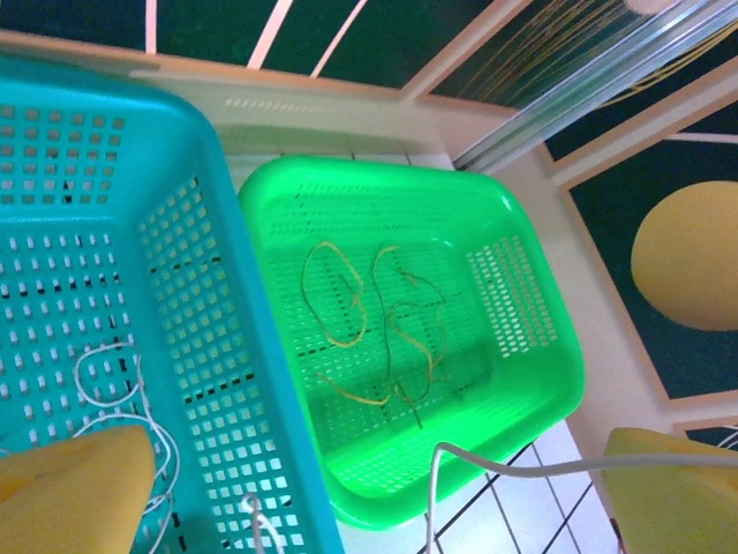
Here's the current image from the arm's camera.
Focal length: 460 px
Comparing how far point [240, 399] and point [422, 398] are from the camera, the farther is point [422, 398].
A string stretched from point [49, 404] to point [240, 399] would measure twelve centimetres.
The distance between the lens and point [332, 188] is thirty-seven centimetres.
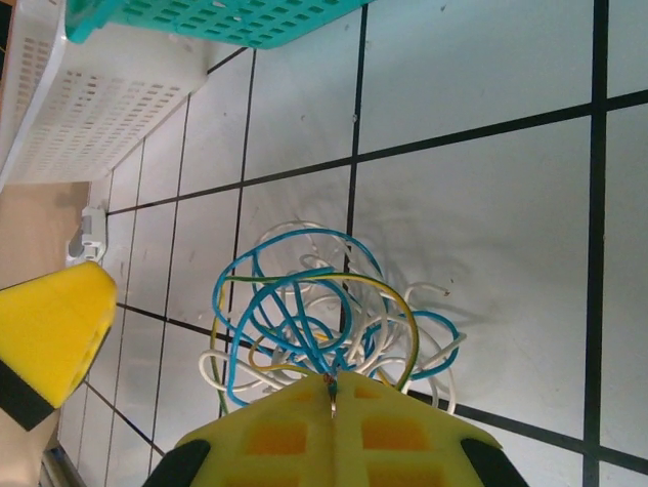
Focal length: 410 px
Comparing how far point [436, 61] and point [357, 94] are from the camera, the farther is point [357, 94].
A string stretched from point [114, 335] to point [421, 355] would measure thirty-seven centimetres.
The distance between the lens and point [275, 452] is seven centimetres.
